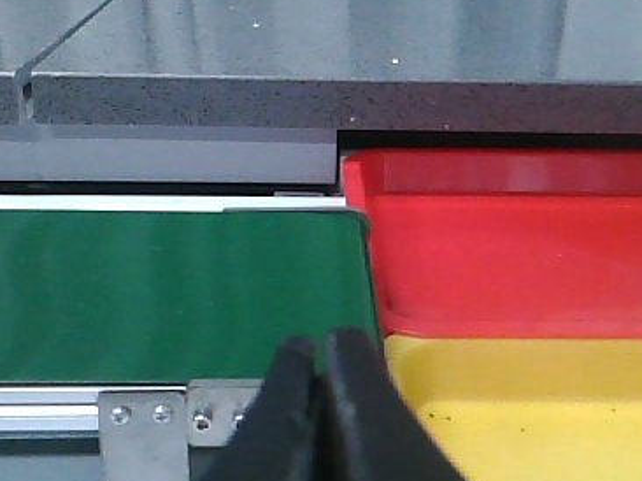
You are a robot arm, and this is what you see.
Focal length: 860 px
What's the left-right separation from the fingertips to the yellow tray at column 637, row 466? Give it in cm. right 13.6 cm
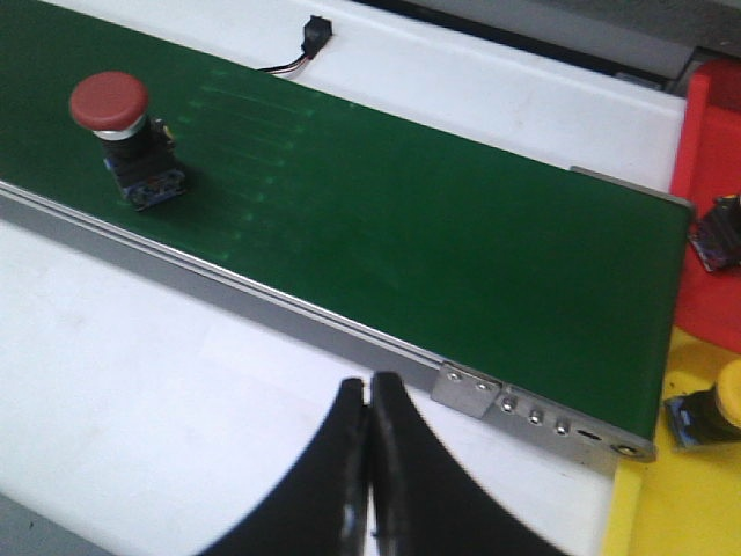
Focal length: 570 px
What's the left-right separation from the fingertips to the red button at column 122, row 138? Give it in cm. left 13.3 cm
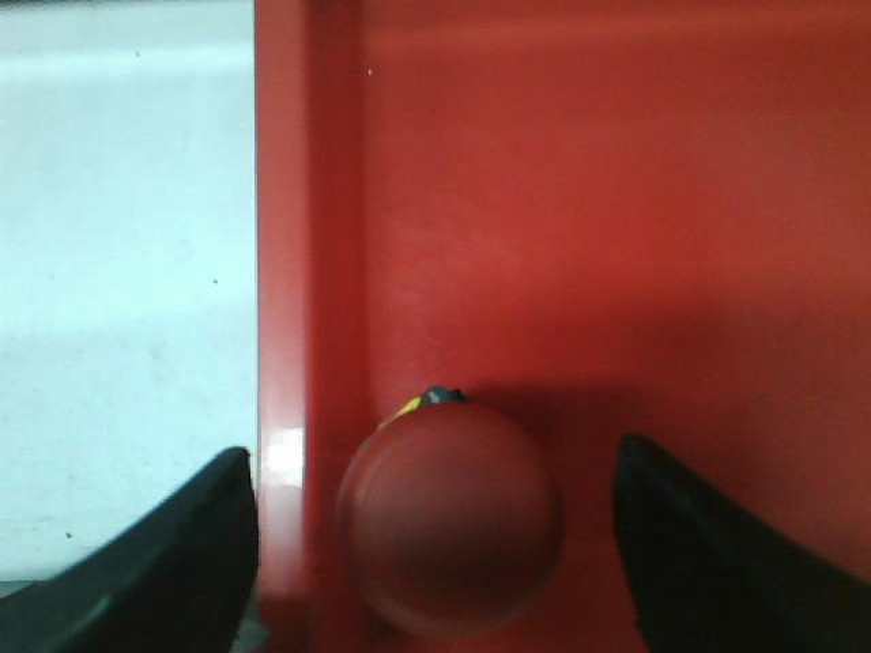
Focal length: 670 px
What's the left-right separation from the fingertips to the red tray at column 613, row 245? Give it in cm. right 4.7 cm
